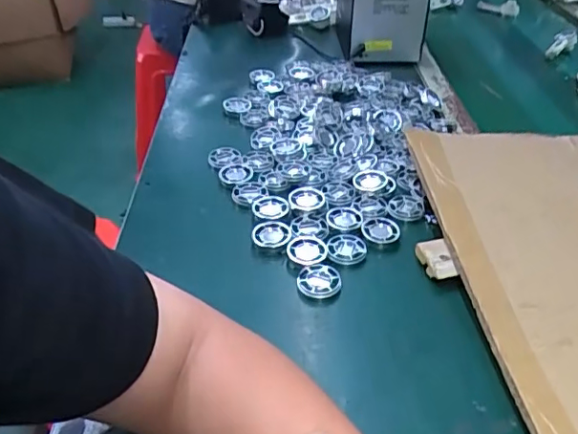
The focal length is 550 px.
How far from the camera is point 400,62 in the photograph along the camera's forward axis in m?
0.98

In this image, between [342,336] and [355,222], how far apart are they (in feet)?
0.49

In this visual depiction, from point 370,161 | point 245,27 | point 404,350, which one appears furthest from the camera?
point 245,27

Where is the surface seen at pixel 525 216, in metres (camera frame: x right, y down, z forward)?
(0.248, -0.001, 0.569)

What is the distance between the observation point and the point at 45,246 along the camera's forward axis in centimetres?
28.4

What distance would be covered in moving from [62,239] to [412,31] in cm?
79.3

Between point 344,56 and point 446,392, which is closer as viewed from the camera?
point 446,392

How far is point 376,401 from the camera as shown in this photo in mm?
429

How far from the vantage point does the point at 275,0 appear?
119.5 cm

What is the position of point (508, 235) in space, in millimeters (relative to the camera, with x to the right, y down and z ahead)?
(219, 19, 542)

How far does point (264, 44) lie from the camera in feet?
3.49

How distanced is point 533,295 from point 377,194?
20.2 cm

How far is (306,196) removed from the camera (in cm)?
59.9

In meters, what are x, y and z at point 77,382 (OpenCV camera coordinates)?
(-0.105, 0.082, 0.280)

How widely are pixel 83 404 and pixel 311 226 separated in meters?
0.32

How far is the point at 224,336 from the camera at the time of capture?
347mm

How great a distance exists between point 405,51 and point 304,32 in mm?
253

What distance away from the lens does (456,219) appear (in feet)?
1.82

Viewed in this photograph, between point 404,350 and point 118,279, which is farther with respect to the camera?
point 404,350

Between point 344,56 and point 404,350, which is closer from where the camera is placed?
point 404,350

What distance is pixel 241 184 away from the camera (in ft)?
2.07

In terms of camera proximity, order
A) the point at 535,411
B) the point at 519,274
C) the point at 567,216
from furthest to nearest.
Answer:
the point at 567,216
the point at 519,274
the point at 535,411

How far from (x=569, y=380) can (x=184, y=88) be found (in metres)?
0.62
